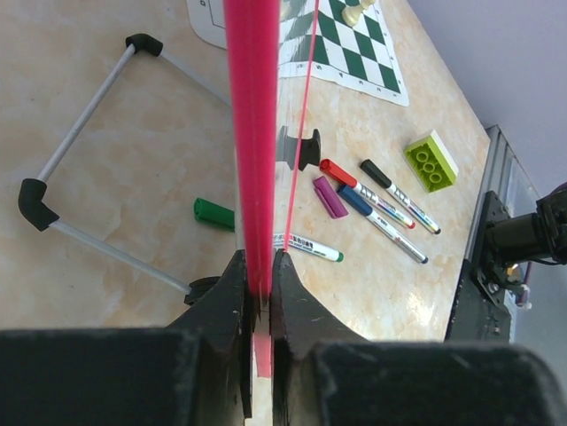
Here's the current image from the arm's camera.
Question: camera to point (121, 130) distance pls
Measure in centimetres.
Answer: 23.6 cm

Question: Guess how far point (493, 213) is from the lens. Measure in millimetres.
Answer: 583 mm

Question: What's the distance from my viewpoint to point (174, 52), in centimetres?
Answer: 28.2 cm

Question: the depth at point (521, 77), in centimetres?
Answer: 70.3 cm

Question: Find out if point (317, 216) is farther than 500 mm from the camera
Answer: no

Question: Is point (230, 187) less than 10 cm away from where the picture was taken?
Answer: no

